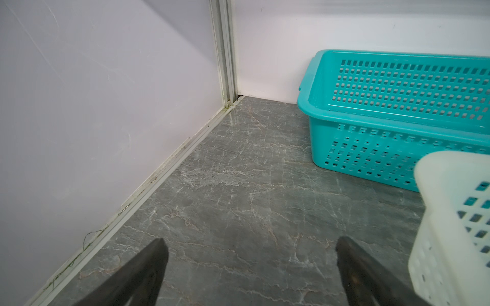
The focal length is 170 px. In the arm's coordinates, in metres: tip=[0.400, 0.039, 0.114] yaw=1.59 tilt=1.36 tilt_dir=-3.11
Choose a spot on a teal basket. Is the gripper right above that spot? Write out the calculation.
Teal basket: pixel (392, 107)
Spot straight below the gripper: (250, 300)
Gap right in the picture: about 0.296 m
Gap up in the picture: about 0.281 m
Picture right, in the arm's axes = (cos(yaw), sin(yaw)) = (cos(1.59), sin(1.59)) = (-0.019, 1.000)
Picture up, in the arm's axes = (-sin(yaw), cos(yaw)) = (-1.000, -0.019)
Move = gap right * picture right + gap up * picture up = 0.296 * (-0.019, 1.000) + 0.281 * (-1.000, -0.019) = (-0.287, 0.291) m
Goal = tip + move = (0.400, 0.039) + (-0.287, 0.291) = (0.113, 0.330) m
Distance to move = sqrt((-0.287)^2 + 0.291^2) = 0.409 m
Lined up (within 0.02 m)? 0.409 >= 0.02, so no
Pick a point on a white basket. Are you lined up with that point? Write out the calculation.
White basket: pixel (450, 256)
Spot straight below the gripper: (250, 300)
Gap right in the picture: about 0.101 m
Gap up in the picture: about -0.007 m (measured parallel to the ground, though from here the point appears above the landing spot)
Picture right, in the arm's axes = (cos(yaw), sin(yaw)) = (cos(1.59), sin(1.59)) = (-0.019, 1.000)
Picture up, in the arm's axes = (-sin(yaw), cos(yaw)) = (-1.000, -0.019)
Move = gap right * picture right + gap up * picture up = 0.101 * (-0.019, 1.000) + (-0.007) * (-1.000, -0.019) = (0.005, 0.101) m
Goal = tip + move = (0.400, 0.039) + (0.005, 0.101) = (0.405, 0.140) m
Distance to move = sqrt(0.005^2 + 0.101^2) = 0.101 m
Lined up (within 0.02 m)? 0.101 >= 0.02, so no
